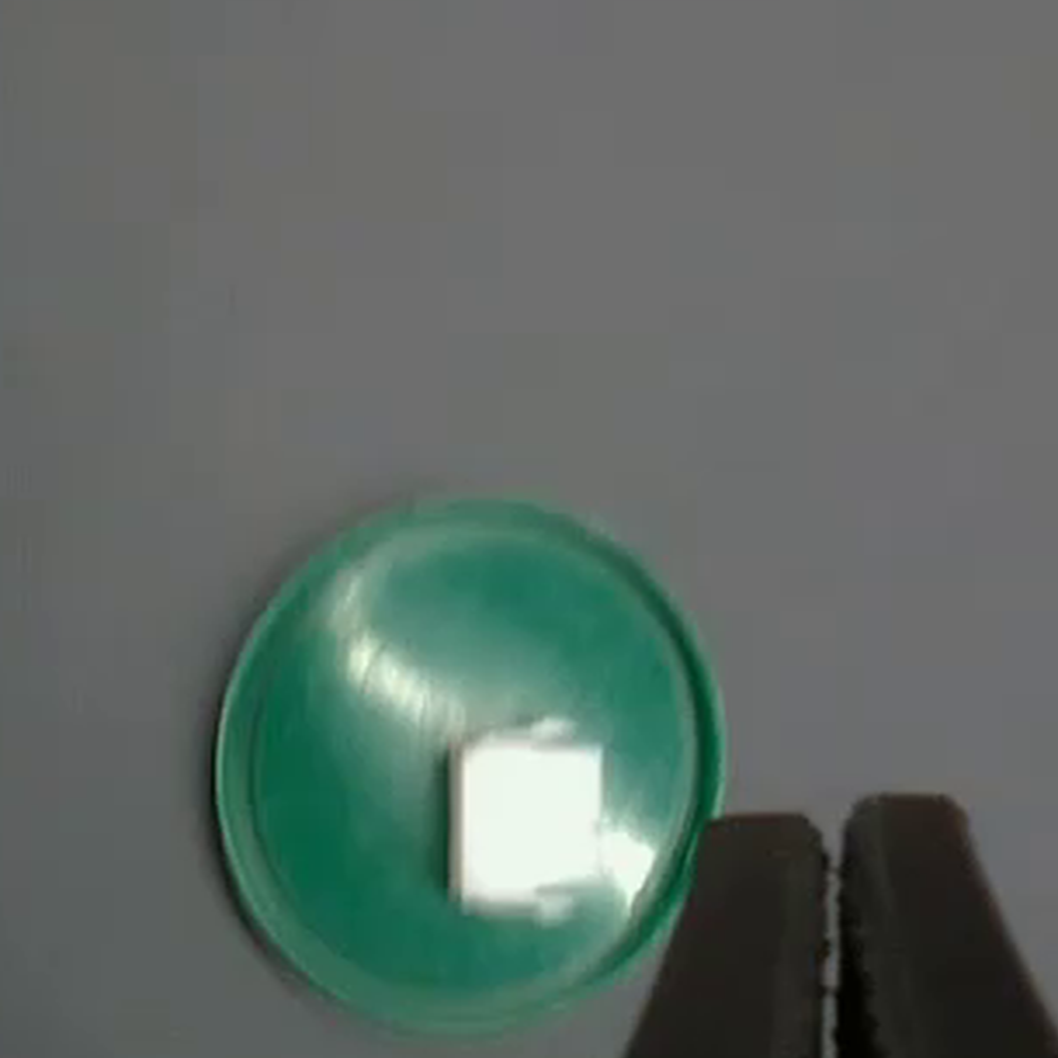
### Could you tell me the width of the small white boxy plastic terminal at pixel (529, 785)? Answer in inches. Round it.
1 in

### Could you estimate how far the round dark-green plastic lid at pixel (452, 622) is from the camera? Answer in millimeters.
380 mm

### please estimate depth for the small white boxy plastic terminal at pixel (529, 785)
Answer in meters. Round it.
0.38 m

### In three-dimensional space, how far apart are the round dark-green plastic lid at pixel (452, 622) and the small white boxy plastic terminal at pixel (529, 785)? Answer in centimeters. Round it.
3 cm

